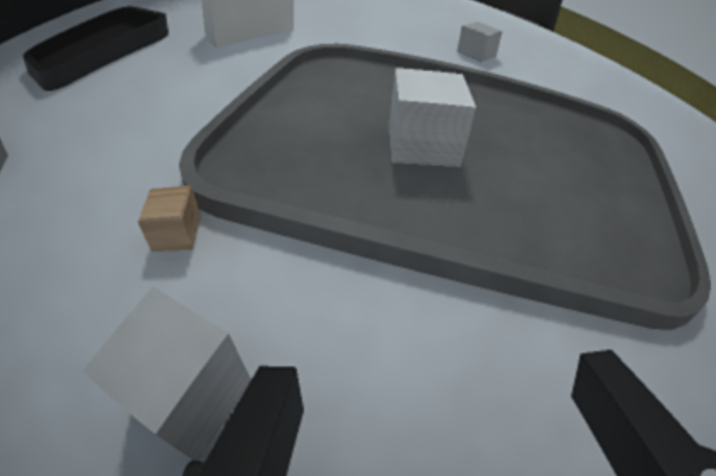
<question>sideways and vertical correction to aim the gripper at the block at x=169, y=218?
Options: 0.094 meters to the left; 0.028 meters down | 0.094 meters to the left; 0.028 meters up | 0.094 meters to the right; 0.028 meters up | 0.094 meters to the right; 0.028 meters down</question>
<answer>0.094 meters to the left; 0.028 meters up</answer>
<question>Left of the end effector or right of it, where's the block at x=247, y=5?
Options: left | right</question>
<answer>left</answer>
<question>What's the planar correction from the current tool axis to the block at x=171, y=372?
Options: 0.066 meters to the left; 0.004 meters up | 0.066 meters to the right; 0.004 meters up</question>
<answer>0.066 meters to the left; 0.004 meters up</answer>
